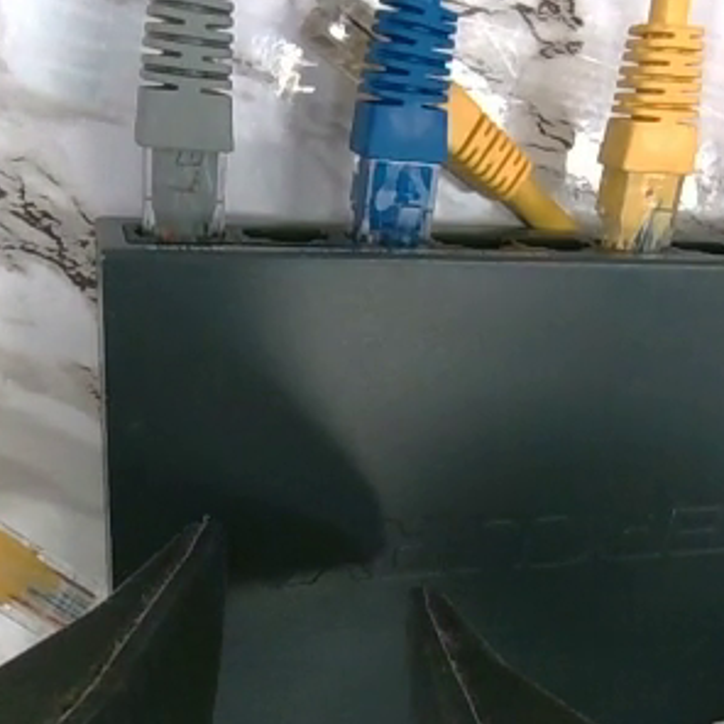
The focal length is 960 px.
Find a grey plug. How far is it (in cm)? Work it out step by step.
Pixel: (187, 172)
Edge pixels: (143, 64), (233, 64)
Size in pixels = 233 - 143 = 90 px
Physical size: about 1.2 cm
Depth = focal length * physical size / size in pixels = 960 * 1.2 / 90 = 12.8 cm
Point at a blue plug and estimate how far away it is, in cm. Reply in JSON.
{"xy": [404, 157], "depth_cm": 14.2}
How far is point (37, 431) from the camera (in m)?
0.164
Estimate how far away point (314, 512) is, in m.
0.155
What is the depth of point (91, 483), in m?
0.171
